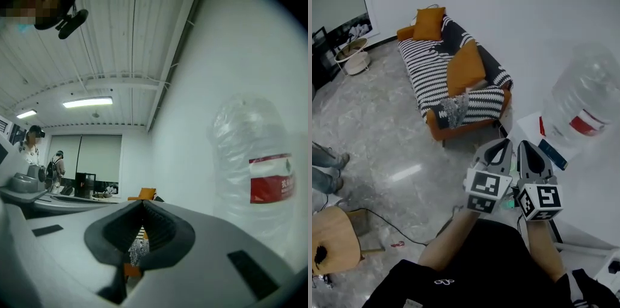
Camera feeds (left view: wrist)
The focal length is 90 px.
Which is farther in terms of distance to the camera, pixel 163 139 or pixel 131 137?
pixel 131 137

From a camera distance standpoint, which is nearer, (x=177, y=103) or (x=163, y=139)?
(x=177, y=103)

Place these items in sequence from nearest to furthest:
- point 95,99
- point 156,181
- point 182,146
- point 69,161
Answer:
point 182,146 → point 95,99 → point 156,181 → point 69,161

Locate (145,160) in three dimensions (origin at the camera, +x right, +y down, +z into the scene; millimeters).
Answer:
(-284, 227, 2947)

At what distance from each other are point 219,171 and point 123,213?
295mm

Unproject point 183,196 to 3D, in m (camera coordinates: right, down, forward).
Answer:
(0.340, 0.477, 0.976)

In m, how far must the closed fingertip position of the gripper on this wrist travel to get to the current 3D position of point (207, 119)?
0.809

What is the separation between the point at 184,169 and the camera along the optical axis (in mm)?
1027

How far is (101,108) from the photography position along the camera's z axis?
2180 millimetres

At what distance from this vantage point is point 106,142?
3.049 metres

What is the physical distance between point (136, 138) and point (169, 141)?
6.096ft

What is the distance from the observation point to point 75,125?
2768 millimetres

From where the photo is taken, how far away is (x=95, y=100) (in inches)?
56.11

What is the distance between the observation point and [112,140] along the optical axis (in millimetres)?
3108

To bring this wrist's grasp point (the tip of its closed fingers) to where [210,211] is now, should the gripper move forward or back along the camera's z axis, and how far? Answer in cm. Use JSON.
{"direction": "forward", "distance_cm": 44.2}

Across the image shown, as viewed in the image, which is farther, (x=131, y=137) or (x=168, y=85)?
(x=131, y=137)

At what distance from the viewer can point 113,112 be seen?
95.64 inches

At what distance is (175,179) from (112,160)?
247.6 cm

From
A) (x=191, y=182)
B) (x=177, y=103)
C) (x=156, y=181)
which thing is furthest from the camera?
(x=156, y=181)

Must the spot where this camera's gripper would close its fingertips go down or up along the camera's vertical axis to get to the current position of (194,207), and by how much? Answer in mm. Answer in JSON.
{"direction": "down", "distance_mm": 440}

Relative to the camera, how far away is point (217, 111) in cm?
25.2

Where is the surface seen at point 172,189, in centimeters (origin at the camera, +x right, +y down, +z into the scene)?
(27.5, 51.6, 128.6)

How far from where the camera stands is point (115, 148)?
3072mm

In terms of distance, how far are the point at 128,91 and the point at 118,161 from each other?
2.213m

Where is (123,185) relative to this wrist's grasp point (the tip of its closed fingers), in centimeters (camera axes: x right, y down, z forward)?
(-93.4, 93.1, 258.4)

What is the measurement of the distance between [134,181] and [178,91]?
101.23 inches

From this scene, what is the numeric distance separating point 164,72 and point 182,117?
0.871 metres
